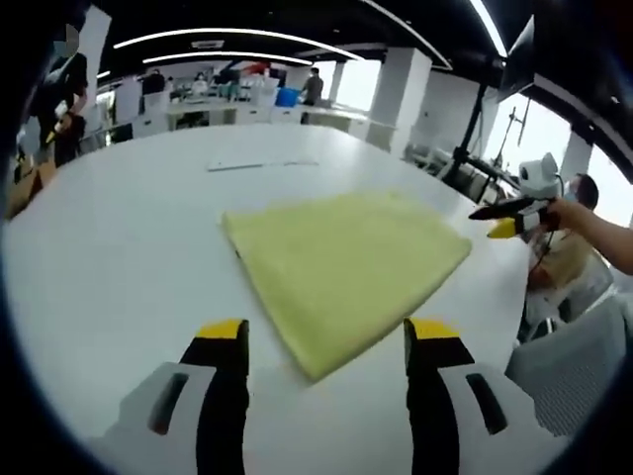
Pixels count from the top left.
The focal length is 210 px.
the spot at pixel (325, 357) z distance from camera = 150 millimetres
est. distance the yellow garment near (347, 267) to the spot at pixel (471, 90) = 5190 millimetres
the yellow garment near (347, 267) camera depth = 241 millimetres
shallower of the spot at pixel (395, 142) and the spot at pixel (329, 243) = the spot at pixel (329, 243)
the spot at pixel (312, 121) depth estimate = 3055 millimetres
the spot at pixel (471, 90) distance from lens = 2921 millimetres
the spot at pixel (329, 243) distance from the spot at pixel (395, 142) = 4296 millimetres
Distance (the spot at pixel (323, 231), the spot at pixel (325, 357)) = 171 millimetres
